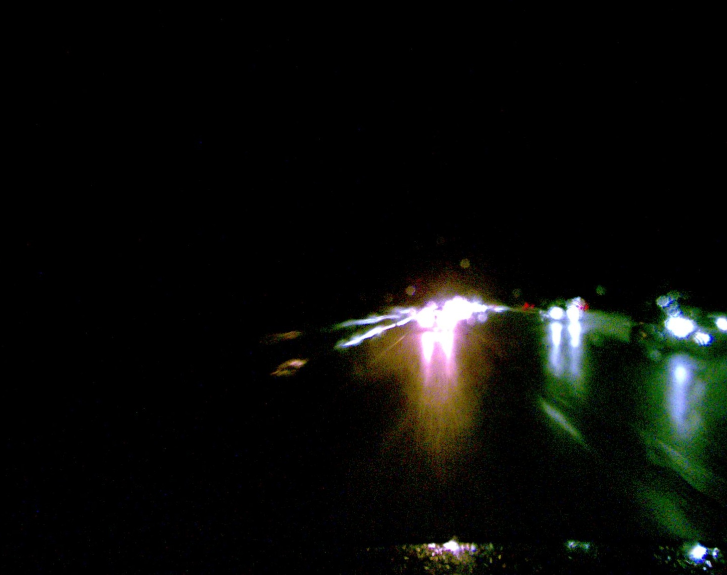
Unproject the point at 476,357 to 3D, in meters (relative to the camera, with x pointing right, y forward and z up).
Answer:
(3.44, 13.56, -2.15)

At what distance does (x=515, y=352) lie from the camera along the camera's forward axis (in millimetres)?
14637

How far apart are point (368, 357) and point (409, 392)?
6.31 meters

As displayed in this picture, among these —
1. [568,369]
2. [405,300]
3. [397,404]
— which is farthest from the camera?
[405,300]

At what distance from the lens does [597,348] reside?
570 inches

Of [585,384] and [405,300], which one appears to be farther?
[405,300]

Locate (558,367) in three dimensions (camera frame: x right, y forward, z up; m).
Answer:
(4.86, 10.77, -2.00)

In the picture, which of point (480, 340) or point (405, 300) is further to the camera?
point (405, 300)

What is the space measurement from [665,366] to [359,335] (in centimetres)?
1763

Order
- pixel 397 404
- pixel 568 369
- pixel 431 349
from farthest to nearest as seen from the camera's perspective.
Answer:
1. pixel 431 349
2. pixel 568 369
3. pixel 397 404

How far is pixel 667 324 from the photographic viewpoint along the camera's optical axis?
45.3ft

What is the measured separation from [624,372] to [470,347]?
25.2ft

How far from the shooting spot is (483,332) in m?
25.0

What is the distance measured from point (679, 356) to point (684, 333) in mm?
2748

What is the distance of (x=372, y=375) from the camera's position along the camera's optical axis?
11.2 m

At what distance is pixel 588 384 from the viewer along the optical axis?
331 inches

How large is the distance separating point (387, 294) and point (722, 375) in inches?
2537

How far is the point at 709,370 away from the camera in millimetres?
9024

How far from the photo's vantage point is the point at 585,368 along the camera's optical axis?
1030 centimetres

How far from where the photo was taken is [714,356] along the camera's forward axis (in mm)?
11199

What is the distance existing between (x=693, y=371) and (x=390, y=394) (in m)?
6.85

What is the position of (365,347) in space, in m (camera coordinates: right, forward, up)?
(0.08, 18.72, -2.45)
